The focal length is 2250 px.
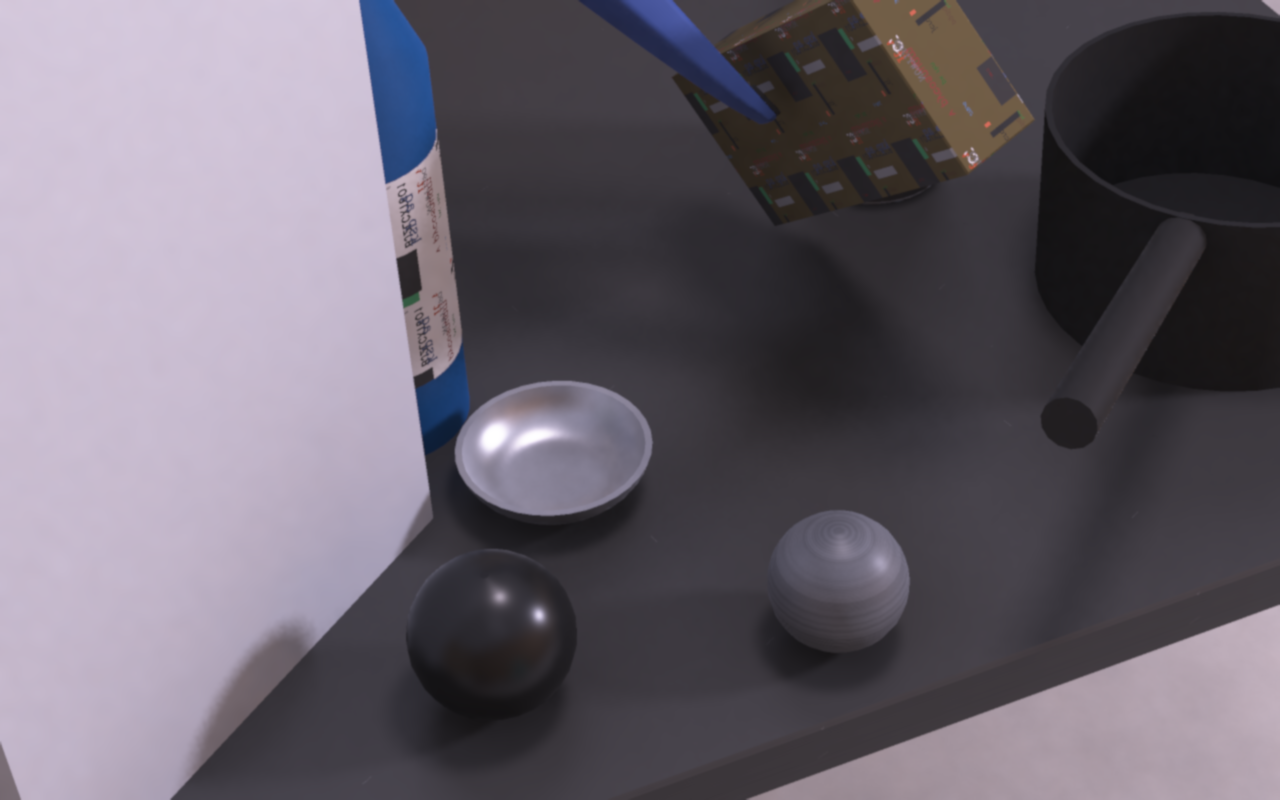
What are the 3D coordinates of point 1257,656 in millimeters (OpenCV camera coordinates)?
(522, 217, 1898)

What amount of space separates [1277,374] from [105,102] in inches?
21.80

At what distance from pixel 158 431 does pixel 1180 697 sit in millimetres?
1272

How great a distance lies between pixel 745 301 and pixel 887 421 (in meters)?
0.11

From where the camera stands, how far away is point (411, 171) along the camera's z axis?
2.989 feet

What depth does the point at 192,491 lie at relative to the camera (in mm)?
812

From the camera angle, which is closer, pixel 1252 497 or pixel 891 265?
pixel 1252 497

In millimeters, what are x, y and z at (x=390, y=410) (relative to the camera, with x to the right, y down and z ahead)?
(-102, 4, 914)

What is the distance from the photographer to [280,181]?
79.7cm

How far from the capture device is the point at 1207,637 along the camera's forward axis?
1.92m

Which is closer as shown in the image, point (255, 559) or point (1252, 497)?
point (255, 559)

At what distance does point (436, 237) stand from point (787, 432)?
0.602 feet

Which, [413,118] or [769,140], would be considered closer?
[413,118]

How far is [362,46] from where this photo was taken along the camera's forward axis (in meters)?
0.81

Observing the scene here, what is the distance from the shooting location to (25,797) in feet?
2.57

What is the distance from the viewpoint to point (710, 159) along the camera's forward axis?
1165 mm

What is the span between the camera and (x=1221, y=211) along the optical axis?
1.11 m

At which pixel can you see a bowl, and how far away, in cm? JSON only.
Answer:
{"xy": [553, 451], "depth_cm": 99.7}
